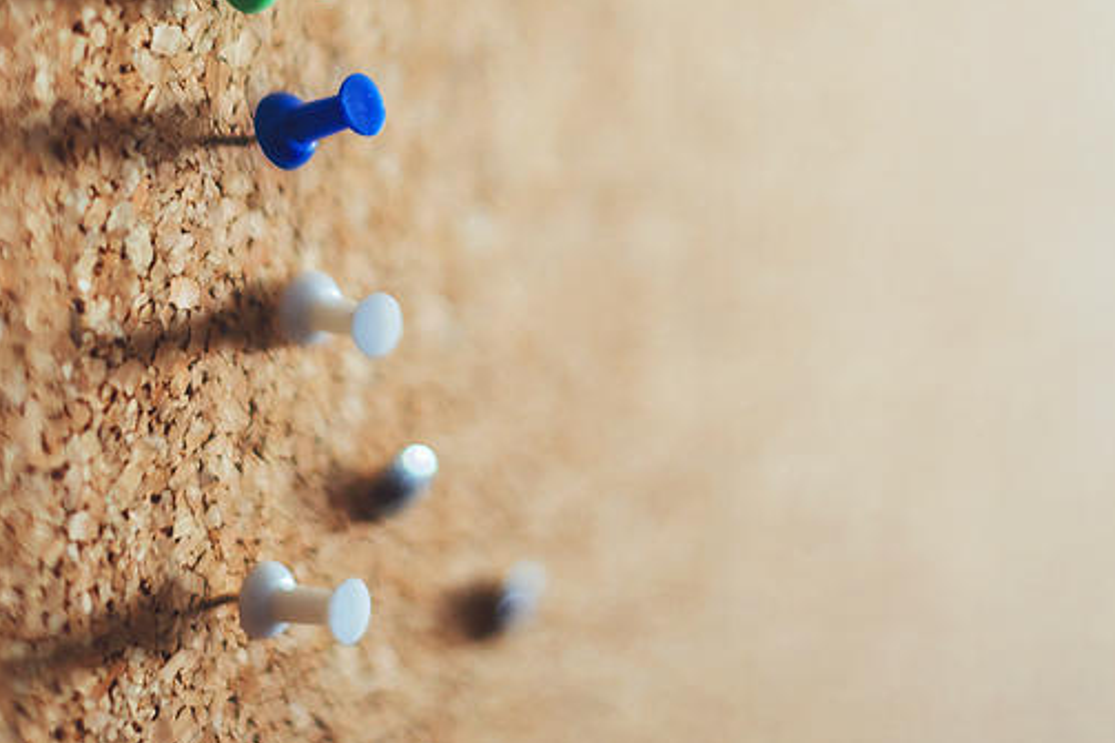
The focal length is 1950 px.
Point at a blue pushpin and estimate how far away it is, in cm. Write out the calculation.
Position in the image: (315, 120)
Endpoints: (258, 138), (382, 98)
Size in pixels = sqrt((382 - 258)^2 + (138 - 98)^2) = 130 px
Actual size: about 1.3 cm
Distance = focal length * actual size / size in pixels = 1950 * 1.3 / 130 = 19.5 cm
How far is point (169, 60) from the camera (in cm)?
18.7
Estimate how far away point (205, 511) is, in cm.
19.4
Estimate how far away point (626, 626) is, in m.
0.26
